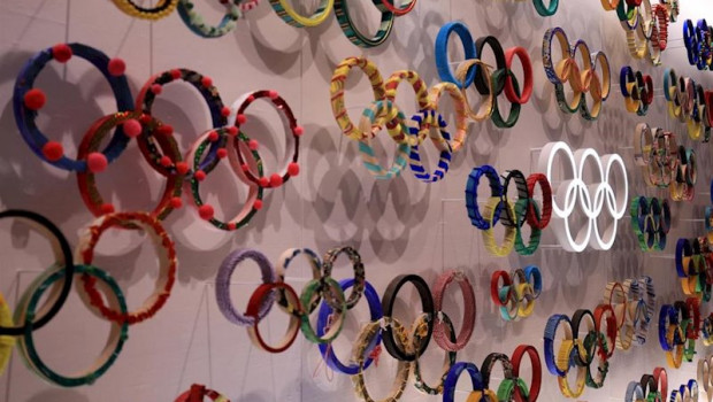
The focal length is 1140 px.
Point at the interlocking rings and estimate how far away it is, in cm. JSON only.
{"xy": [155, 136], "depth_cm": 205.6}
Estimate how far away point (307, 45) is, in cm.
244.1
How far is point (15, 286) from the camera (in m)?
1.94
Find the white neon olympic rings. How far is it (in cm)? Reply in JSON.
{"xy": [585, 195], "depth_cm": 333.1}
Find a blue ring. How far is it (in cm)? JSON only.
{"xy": [31, 115], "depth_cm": 189.3}
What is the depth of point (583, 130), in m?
3.59
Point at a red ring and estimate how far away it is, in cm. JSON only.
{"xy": [526, 71], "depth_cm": 310.6}
